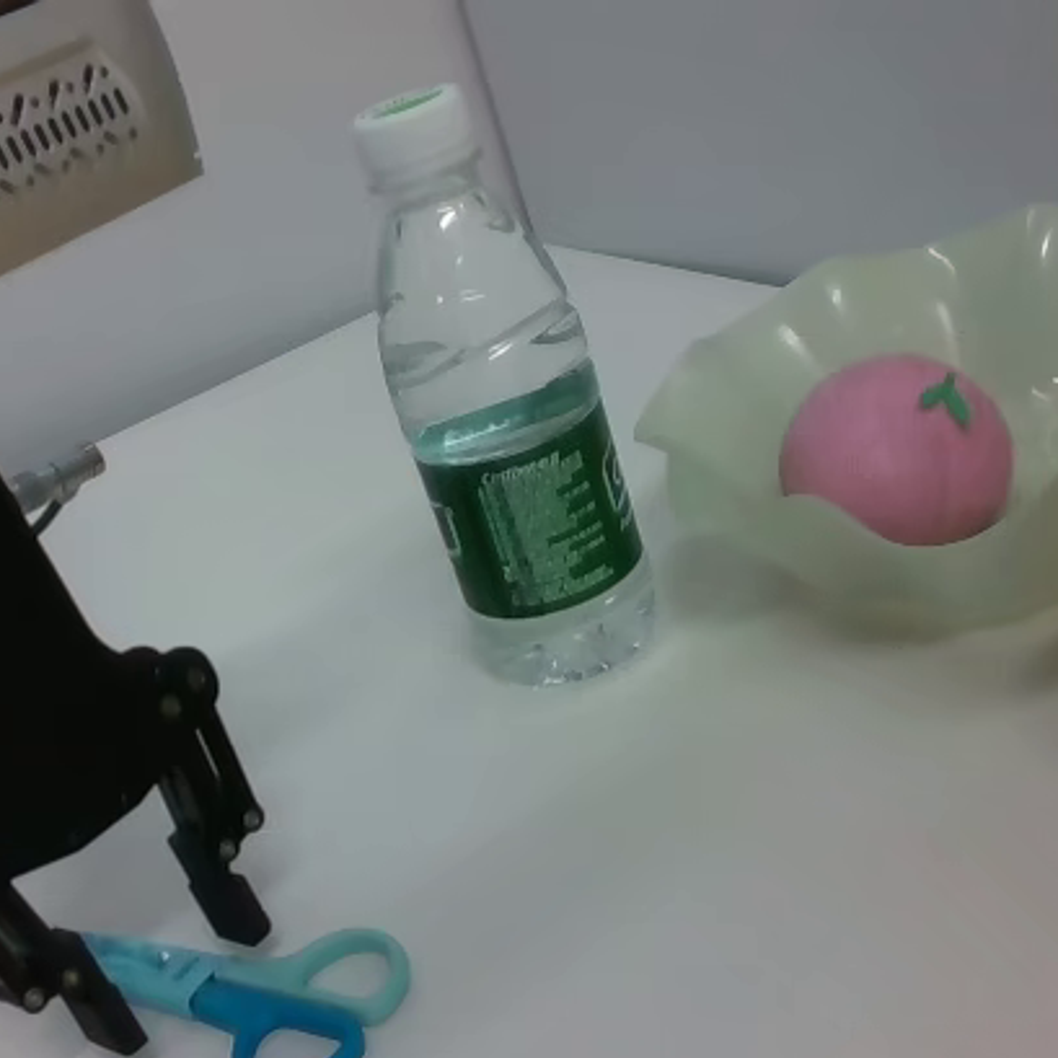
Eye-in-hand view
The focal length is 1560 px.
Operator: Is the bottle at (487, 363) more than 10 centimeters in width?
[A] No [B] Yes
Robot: [A]
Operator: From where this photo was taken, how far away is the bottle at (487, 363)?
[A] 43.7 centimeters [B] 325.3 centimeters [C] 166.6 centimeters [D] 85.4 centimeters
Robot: [A]
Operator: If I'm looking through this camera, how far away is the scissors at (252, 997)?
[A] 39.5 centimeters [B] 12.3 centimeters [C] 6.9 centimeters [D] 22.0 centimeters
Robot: [A]
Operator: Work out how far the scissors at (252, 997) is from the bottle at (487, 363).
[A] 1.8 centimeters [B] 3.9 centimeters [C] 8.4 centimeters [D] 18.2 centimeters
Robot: [D]
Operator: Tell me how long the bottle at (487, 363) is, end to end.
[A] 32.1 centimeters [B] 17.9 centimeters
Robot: [B]
